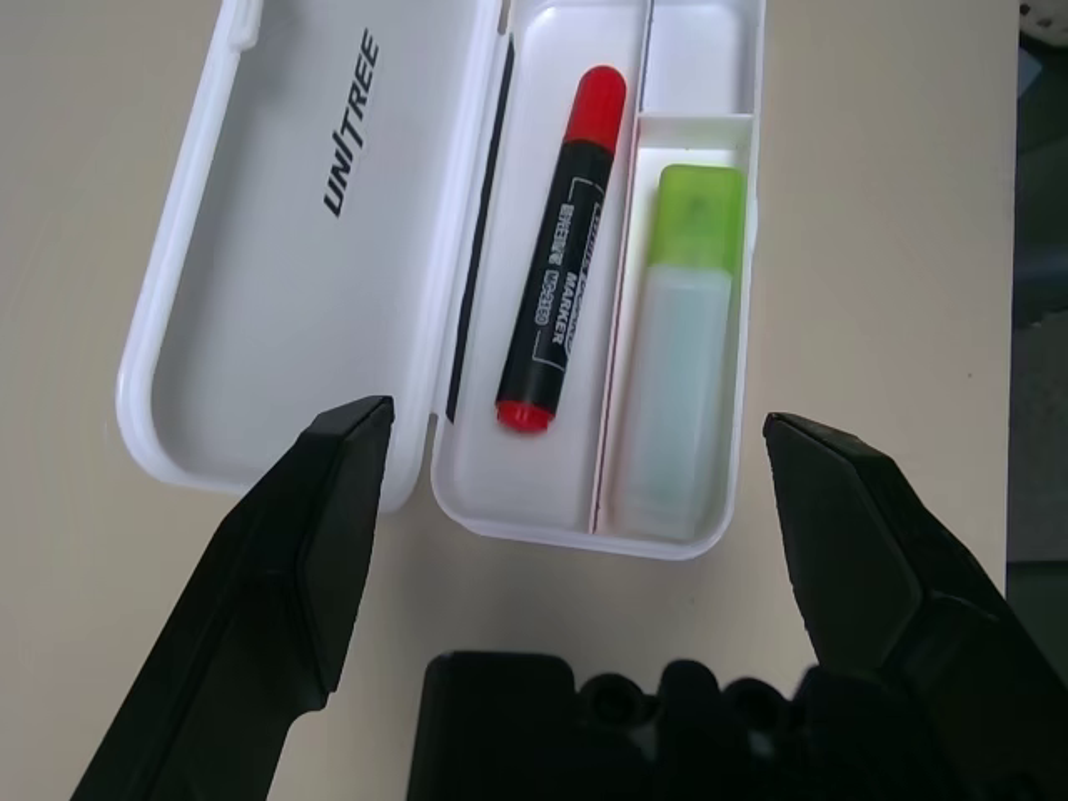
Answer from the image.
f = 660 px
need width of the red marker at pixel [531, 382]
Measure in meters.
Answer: about 0.018m
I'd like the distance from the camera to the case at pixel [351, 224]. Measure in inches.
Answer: about 7.0in
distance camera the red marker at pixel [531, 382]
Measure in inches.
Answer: about 7.6in
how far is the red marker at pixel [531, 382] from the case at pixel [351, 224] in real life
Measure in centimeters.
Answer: about 6.6cm
